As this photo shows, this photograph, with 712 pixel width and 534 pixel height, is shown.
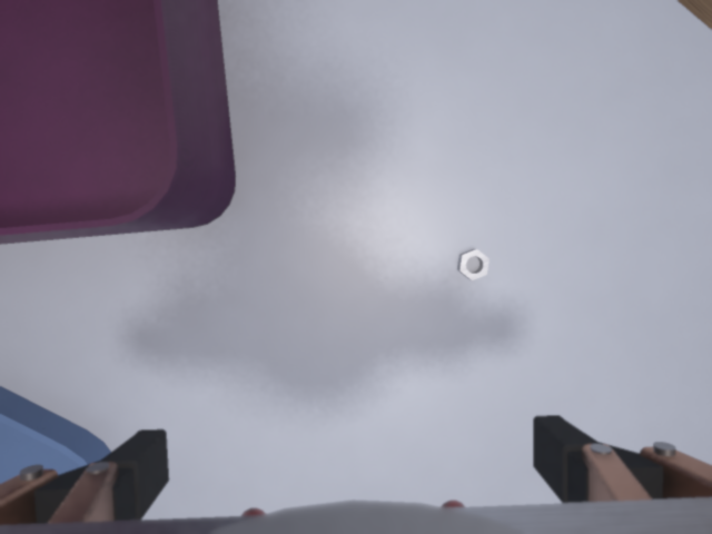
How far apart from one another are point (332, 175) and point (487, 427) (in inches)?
5.73

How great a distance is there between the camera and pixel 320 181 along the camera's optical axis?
226 mm

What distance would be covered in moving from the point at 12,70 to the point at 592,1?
0.879ft

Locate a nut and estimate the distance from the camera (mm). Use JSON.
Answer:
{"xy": [482, 264], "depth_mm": 226}

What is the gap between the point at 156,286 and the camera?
228 millimetres

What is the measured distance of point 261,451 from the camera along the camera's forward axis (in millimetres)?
235

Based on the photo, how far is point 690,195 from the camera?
0.759 ft

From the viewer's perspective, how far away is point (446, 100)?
225 millimetres

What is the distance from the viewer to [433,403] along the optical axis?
23.5 cm

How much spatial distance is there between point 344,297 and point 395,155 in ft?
0.24

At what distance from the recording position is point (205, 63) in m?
0.19

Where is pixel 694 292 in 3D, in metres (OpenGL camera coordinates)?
(0.167, -0.012, -0.235)

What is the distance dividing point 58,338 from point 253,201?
0.11 metres

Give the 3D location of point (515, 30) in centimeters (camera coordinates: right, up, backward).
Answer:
(7.5, 11.1, -22.3)

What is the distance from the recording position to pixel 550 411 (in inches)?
9.35
